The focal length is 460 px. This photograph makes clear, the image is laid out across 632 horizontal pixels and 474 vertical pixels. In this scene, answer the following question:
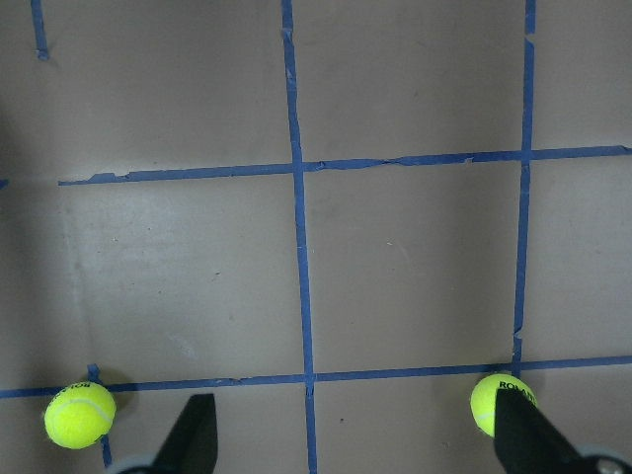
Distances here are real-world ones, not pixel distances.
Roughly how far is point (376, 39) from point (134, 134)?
26.0 cm

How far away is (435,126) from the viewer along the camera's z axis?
18.28 inches

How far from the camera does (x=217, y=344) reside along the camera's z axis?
51.0cm

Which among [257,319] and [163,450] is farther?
[257,319]

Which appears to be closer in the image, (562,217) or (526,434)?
(526,434)

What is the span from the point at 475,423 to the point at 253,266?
1.044ft

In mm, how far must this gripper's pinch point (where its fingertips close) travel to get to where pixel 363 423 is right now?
408

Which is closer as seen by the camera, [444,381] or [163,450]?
[163,450]

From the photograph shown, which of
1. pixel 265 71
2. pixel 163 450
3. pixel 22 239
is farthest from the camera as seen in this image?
pixel 22 239

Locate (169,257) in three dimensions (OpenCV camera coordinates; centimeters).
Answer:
(-16.3, 2.5, 48.9)

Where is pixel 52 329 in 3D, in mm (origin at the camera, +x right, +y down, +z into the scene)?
(-298, 106, 504)

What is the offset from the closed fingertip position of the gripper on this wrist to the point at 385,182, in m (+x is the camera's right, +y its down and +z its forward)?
(0.055, -0.114, 0.316)

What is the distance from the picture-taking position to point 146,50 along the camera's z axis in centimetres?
44.6

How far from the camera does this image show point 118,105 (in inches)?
17.96

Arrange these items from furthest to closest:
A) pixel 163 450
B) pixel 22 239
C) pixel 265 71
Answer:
pixel 22 239
pixel 265 71
pixel 163 450

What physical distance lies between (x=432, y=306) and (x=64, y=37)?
466 mm

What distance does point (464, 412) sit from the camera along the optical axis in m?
0.53

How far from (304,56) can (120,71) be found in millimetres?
182

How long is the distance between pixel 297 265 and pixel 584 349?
339mm

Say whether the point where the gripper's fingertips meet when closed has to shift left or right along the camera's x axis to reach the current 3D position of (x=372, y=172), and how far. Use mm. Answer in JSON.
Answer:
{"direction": "right", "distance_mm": 42}

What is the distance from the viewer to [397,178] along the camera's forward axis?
47.5 centimetres

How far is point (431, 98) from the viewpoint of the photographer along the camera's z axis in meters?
0.46

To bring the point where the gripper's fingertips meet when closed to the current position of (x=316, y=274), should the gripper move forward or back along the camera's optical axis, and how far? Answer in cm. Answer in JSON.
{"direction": "forward", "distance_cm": 33.5}

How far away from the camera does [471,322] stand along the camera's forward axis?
50.8 cm

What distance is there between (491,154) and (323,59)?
196 mm

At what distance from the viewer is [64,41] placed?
443 mm

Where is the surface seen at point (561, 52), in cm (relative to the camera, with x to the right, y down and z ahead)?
(23.8, -18.0, 45.1)
